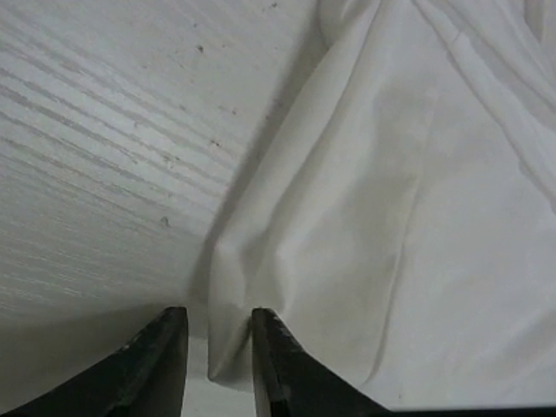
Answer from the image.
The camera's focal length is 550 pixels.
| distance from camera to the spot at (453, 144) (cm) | 23.2 |
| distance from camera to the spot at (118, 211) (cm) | 13.4 |
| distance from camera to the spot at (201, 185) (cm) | 15.0 |
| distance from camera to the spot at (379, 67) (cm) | 19.1 |
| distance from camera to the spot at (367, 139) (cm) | 19.5 |
